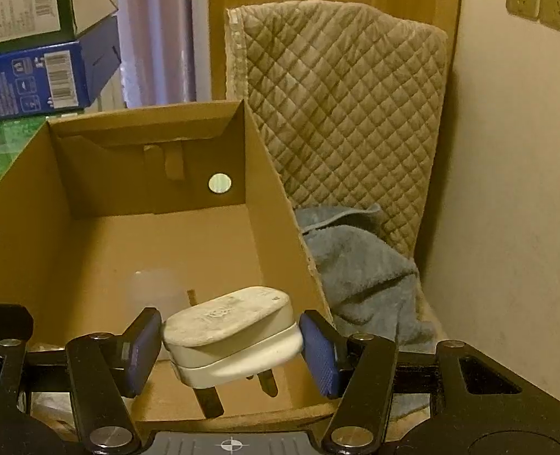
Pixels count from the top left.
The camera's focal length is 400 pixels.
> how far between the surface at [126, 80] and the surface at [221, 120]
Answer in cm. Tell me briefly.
Best guess: 125.6 cm.
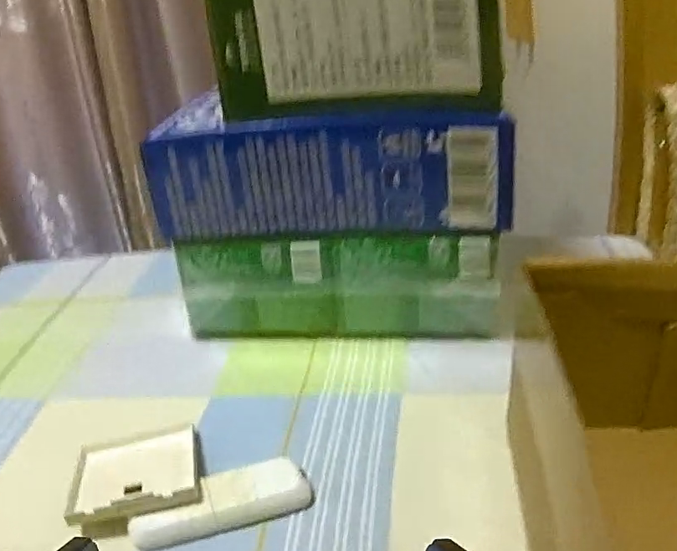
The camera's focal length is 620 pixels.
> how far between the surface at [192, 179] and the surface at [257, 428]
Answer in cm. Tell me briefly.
Best guess: 19.5 cm.
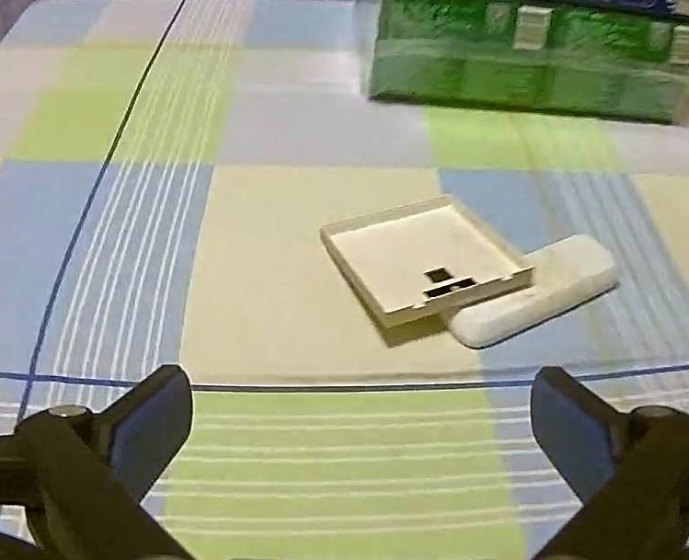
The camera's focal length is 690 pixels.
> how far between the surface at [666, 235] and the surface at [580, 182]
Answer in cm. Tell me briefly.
Best guess: 7.2 cm.
